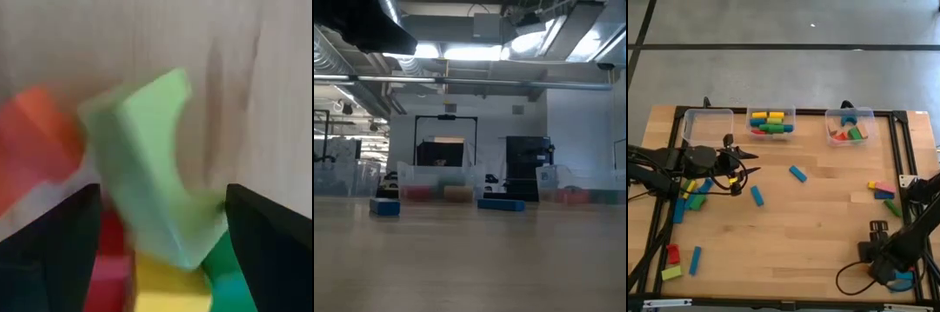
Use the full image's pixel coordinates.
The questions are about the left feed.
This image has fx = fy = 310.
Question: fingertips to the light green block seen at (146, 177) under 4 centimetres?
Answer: yes

